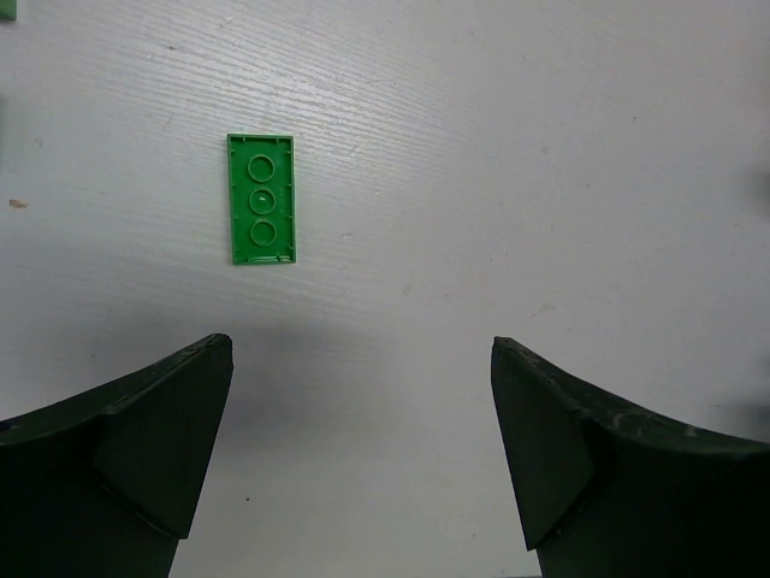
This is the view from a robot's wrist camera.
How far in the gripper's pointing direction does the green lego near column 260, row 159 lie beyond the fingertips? The green lego near column 260, row 159 is 12.0 centimetres ahead.
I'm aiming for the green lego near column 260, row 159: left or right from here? Left!
